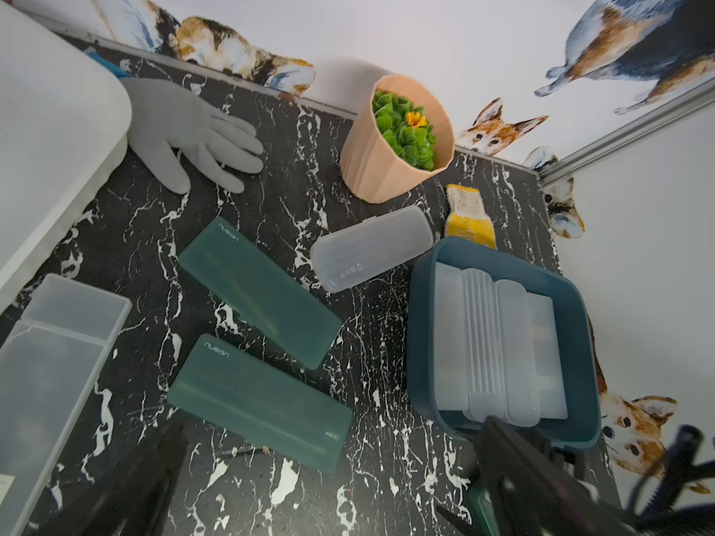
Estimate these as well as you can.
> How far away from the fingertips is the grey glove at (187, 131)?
About 37.2 centimeters.
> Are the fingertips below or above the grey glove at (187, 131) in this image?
Below.
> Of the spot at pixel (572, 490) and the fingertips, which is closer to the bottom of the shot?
The spot at pixel (572, 490).
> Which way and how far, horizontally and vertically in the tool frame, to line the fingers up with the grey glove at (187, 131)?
17.3 centimeters left, then 5.7 centimeters up.
